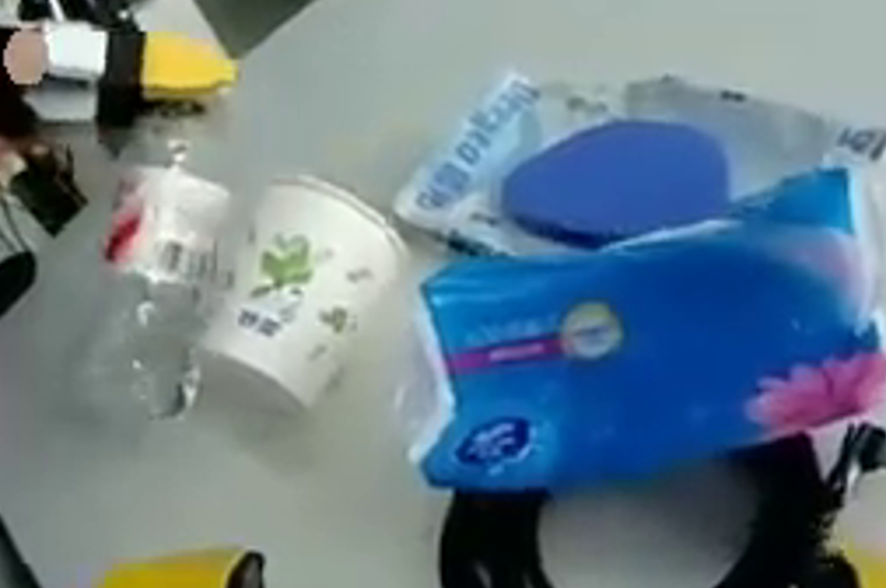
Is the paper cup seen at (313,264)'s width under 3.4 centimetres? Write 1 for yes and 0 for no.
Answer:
0
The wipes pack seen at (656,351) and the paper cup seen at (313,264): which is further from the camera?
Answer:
The paper cup is farther.
